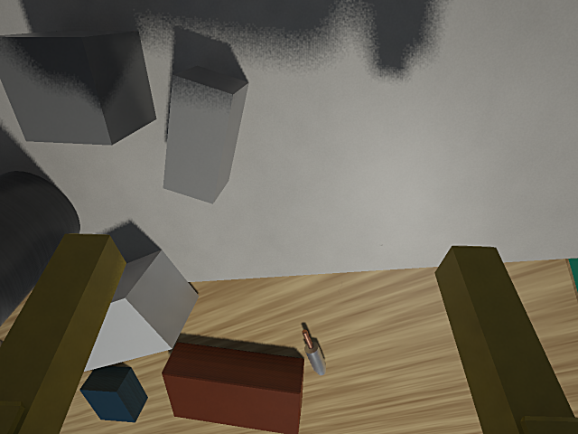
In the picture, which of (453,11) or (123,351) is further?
(123,351)

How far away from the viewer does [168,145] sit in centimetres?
16.2

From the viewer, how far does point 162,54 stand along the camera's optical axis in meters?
0.169

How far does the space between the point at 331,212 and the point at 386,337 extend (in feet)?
0.370

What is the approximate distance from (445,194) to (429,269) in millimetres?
54

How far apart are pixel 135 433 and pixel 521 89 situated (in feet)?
1.531

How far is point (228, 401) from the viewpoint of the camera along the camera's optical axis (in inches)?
10.58

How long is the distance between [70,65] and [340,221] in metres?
0.148

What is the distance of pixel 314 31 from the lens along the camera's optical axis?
15.4 centimetres

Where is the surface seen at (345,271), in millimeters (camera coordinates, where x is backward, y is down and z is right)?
(-222, 35, 36)

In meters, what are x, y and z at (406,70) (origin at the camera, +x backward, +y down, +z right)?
(-0.157, -0.067, 0.054)

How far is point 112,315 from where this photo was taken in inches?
8.06

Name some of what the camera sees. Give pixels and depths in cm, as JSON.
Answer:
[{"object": "cube", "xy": [77, 85], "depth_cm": 13.9}, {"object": "plug", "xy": [314, 354], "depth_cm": 25.6}, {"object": "block", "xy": [202, 132], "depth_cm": 15.7}]

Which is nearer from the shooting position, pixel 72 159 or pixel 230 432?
pixel 72 159

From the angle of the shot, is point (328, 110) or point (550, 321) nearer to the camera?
point (328, 110)

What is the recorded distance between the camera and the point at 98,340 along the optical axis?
0.722ft

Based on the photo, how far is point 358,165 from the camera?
184mm

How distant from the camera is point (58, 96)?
0.142 meters
